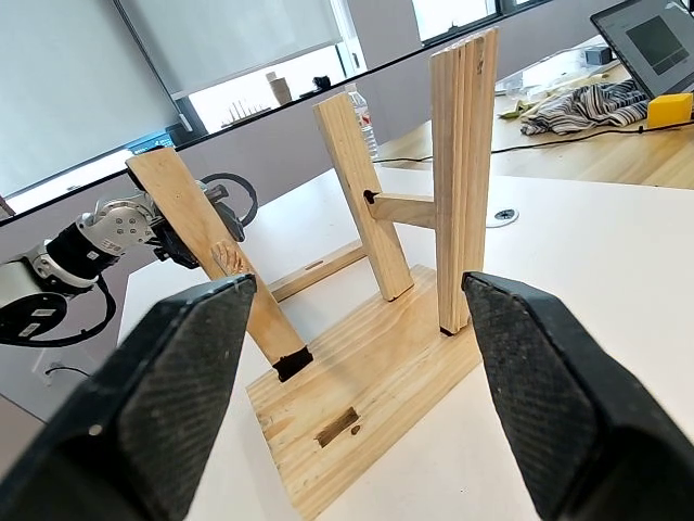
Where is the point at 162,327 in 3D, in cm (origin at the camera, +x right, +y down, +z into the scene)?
(-3.7, 1.1, 6.3)

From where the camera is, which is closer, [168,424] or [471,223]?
[168,424]

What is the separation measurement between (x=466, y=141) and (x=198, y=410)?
19.7cm

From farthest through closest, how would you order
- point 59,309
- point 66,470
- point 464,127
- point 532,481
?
point 59,309 > point 464,127 > point 532,481 > point 66,470

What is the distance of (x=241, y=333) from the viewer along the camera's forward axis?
92mm

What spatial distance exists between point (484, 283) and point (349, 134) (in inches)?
9.85

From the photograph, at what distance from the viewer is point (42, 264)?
35.9cm

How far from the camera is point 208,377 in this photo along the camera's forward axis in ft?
0.240

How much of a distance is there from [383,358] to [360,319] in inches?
2.67

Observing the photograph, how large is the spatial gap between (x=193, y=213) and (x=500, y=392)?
10.40 inches

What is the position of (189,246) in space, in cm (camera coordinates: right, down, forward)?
(-13.2, -1.9, 26.4)

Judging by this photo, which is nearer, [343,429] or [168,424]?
[168,424]

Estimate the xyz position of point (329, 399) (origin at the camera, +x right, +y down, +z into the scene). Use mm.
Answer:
(-21, 108, 276)

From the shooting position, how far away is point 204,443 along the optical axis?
0.071m

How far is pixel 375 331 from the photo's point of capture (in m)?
0.329

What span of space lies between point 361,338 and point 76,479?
0.285 metres

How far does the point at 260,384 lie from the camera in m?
0.326

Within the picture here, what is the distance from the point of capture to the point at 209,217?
0.276 metres

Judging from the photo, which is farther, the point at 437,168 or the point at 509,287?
the point at 437,168

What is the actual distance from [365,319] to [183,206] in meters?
0.201

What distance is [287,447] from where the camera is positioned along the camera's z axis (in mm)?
254

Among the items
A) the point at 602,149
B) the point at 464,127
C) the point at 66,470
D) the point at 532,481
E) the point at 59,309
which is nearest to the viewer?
the point at 66,470

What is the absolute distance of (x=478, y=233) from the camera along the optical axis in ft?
0.788
